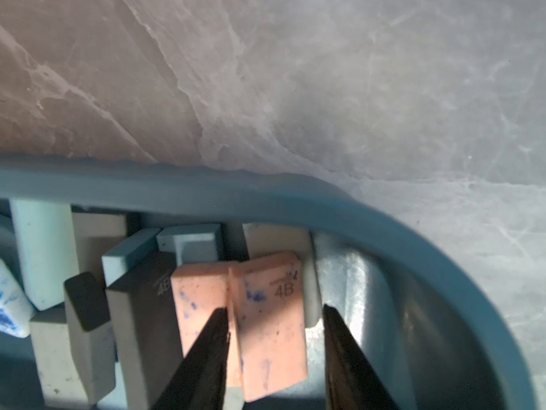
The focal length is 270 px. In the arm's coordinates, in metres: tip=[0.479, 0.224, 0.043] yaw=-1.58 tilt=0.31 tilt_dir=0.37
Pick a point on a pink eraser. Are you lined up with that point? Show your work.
Pink eraser: at (269, 309)
Going straight down, the gripper lands at: (277, 323)
Gap right in the picture ≈ -0.002 m
Gap up in the picture ≈ 0.006 m
Picture right, in the arm's axes = (cos(yaw), sin(yaw)) = (cos(-1.58), sin(-1.58)) = (-0.009, -1.000)
Picture up, in the arm's axes = (-sin(yaw), cos(yaw)) = (1.000, -0.009)
Move = gap right × picture right + gap up × picture up = -0.002 × (-0.009, -1.000) + 0.006 × (1.000, -0.009) = (0.006, 0.002) m
Goal = tip + move = (0.479, 0.224) + (0.006, 0.002) = (0.485, 0.226) m
Length of the move = √(0.006² + 0.002²) = 0.006 m
Lined up (within 0.02 m)? 0.006 < 0.02, so yes
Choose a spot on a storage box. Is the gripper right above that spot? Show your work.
Storage box: at (189, 186)
Going straight down, the gripper lands at: (277, 323)
Gap right in the picture ≈ -0.010 m
Gap up in the picture ≈ 0.055 m
Picture right, in the arm's axes = (cos(yaw), sin(yaw)) = (cos(-1.58), sin(-1.58)) = (-0.009, -1.000)
Picture up, in the arm's axes = (-sin(yaw), cos(yaw)) = (1.000, -0.009)
Move = gap right × picture right + gap up × picture up = -0.010 × (-0.009, -1.000) + 0.055 × (1.000, -0.009) = (0.055, 0.010) m
Goal = tip + move = (0.479, 0.224) + (0.055, 0.010) = (0.534, 0.234) m
Length of the move = √(0.055² + 0.010²) = 0.056 m
Lined up (within 0.02 m)? 0.056 ≥ 0.02, so no
